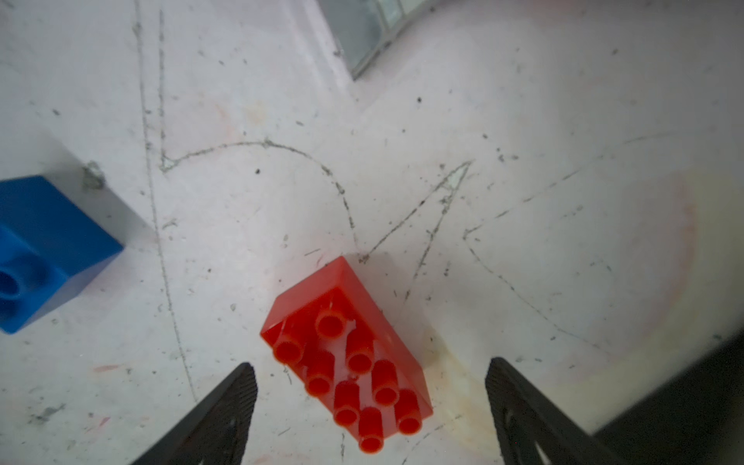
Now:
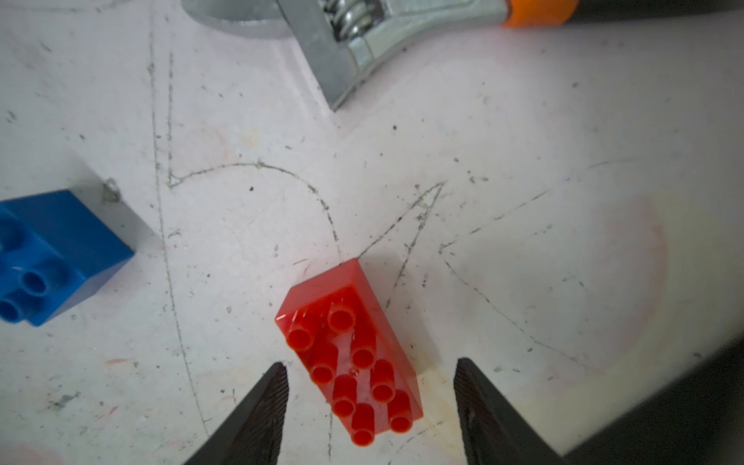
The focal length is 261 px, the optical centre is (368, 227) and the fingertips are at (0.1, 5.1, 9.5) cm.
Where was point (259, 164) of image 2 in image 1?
[266, 142]
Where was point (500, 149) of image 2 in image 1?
[532, 124]
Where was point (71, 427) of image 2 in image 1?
[57, 442]
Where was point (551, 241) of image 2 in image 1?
[580, 224]
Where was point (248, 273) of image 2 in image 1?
[255, 266]
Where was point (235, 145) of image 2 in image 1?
[239, 122]
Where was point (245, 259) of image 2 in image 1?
[251, 250]
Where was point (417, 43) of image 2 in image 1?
[447, 2]
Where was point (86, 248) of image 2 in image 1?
[66, 243]
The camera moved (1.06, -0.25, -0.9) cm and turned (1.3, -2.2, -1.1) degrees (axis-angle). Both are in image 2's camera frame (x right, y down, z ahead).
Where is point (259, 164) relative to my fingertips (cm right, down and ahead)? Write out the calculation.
Match in image 1: (266, 142)
Lens distortion: small
Without the rotation = (266, 142) rotated by (-1.3, 2.2, 1.1) degrees = (280, 148)
Shift in x = 280 − 259 = 21 px
Pixels from centre = 280 − 368 = -88 px
Depth = (focal length × move right − pixels from centre × move ahead) ÷ shift = (261 × 1.06 − (-88) × (-0.9)) ÷ 21 = (276.66 − 79.2) ÷ 21 = 197.46 ÷ 21 = 9.4 cm
Right of the camera ≈ -3.9 cm
Down from the camera ≈ -2.1 cm
Offset = (right, down, depth) − fingertips = (-3.9, -2.1, 9.4) − (0.1, 5.1, 9.5) = (-4.0, -7.2, -0.1) cm
Is that point where the fingertips would close? no
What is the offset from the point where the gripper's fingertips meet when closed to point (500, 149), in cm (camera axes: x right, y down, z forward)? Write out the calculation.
Match in image 1: (532, 124)
Lens distortion: small
Without the rotation = (532, 124) rotated by (-1.3, 2.2, 1.1) degrees = (547, 132)
Shift in x = 547 − 500 = 47 px
Pixels from centre = 547 − 368 = 179 px
Depth = (focal length × move right − pixels from centre × move ahead) ÷ shift = (261 × 1.06 − 179 × (-0.9)) ÷ 47 = (276.66 − (-161.1)) ÷ 47 = 437.76 ÷ 47 = 9.3 cm
Right of the camera ≈ 4.7 cm
Down from the camera ≈ -2.6 cm
Offset = (right, down, depth) − fingertips = (4.7, -2.6, 9.3) − (0.1, 5.1, 9.5) = (4.6, -7.7, -0.2) cm
Is that point where the fingertips would close? no
